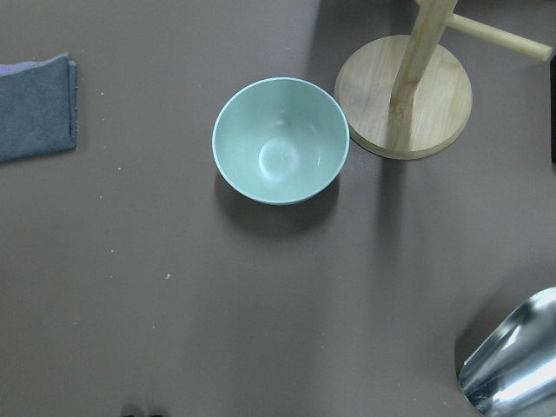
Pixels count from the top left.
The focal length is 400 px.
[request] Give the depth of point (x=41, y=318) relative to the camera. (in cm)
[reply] about 41.4 cm
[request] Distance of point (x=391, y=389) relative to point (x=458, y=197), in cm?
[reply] about 20.4 cm
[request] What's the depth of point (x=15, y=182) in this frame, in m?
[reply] about 0.458 m
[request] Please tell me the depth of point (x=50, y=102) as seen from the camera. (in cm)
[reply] about 47.2 cm
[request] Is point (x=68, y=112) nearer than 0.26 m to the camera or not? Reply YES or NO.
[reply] NO
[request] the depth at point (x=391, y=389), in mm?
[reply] about 376 mm
